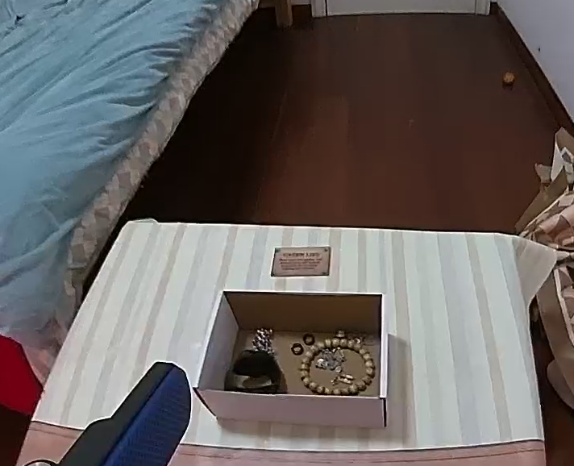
Which is at a greater distance from the camera, the point at (283,27) or the point at (353,106)? Reply in plain English.
The more distant is the point at (283,27).
How far does the point at (289,436) lie from the point of view of this shot? Reply in plain English.
That's 473 millimeters.
Does the point at (483,376) or the point at (212,201) sit farther from the camera? Reply in plain English.
The point at (212,201) is further away.
What depth does the camera see the point at (149,105) at? Reply in plain English.
925 millimeters from the camera.
Could you estimate how far the point at (94,195) is from the camera? Reply in plain English.
Estimated at 778 millimeters.
